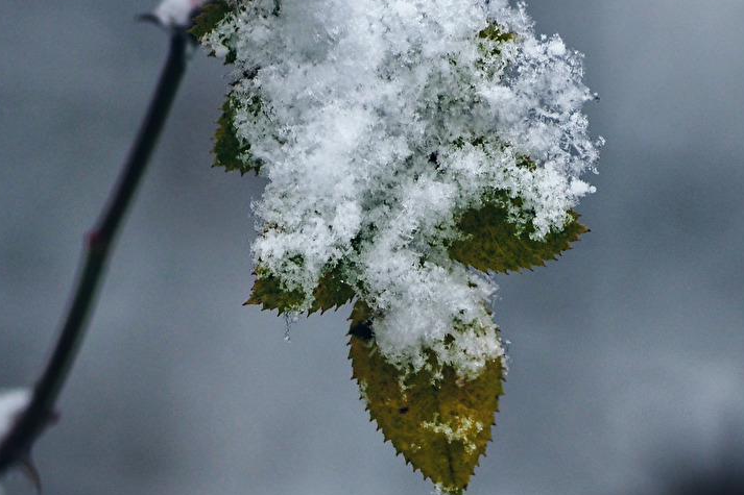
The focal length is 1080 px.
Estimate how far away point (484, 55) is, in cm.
13.1
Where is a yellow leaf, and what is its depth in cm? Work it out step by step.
Pixel: (428, 410)
Endpoints: (352, 340), (481, 458)
Size in the image = sqrt((481 - 352)^2 + (458 - 340)^2) = 175 px
Physical size ≈ 2.1 cm
Depth = focal length * physical size / size in the image = 1080 * 2.1 / 175 = 13.0 cm
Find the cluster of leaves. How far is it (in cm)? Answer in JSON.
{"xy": [473, 239], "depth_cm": 13.0}
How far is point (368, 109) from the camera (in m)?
0.13
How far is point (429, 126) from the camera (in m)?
0.13
